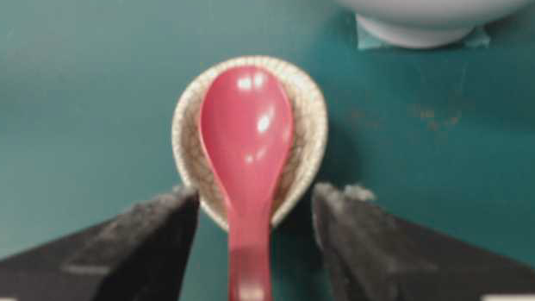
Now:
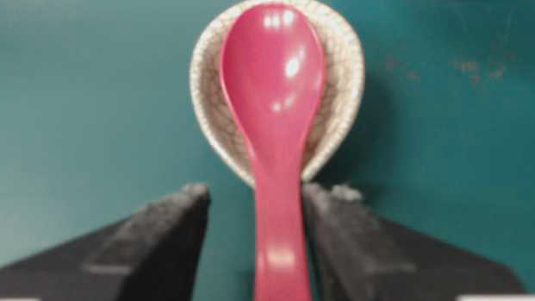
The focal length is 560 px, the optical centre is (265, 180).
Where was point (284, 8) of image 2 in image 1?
[256, 69]
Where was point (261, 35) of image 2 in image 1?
[235, 95]
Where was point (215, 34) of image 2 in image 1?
[195, 94]
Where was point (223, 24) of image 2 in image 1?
[201, 85]
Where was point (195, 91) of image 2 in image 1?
[177, 146]
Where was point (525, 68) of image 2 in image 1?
[478, 114]
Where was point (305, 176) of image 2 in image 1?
[274, 220]
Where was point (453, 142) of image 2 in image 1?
[414, 184]
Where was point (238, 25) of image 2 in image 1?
[214, 86]
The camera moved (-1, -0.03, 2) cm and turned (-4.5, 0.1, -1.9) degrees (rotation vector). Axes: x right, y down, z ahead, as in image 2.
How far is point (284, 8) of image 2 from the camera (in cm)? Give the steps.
Match in image 1: (256, 69)
Lens distortion: small
With the camera's turn undone = (256, 69) rotated by (4.5, -0.1, 1.9) degrees = (259, 22)
Shift in x = 259 − 284 = -25 px
Pixels from centre = 259 − 265 = -6 px
Depth = (focal length × move right − pixels from centre × move ahead) ÷ shift = (560 × (-1) − (-6) × 2) ÷ (-25) = (-560 − (-12)) ÷ (-25) = -548 ÷ (-25) = 21.9 cm
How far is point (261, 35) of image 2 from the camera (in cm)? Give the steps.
Match in image 1: (235, 95)
Lens distortion: small
With the camera's turn undone = (235, 95) rotated by (4.5, -0.1, 1.9) degrees = (237, 48)
Shift in x = 237 − 261 = -24 px
Pixels from centre = 237 − 265 = -28 px
Depth = (focal length × move right − pixels from centre × move ahead) ÷ shift = (560 × (-1) − (-28) × 2) ÷ (-24) = (-560 − (-56)) ÷ (-24) = -504 ÷ (-24) = 21.0 cm
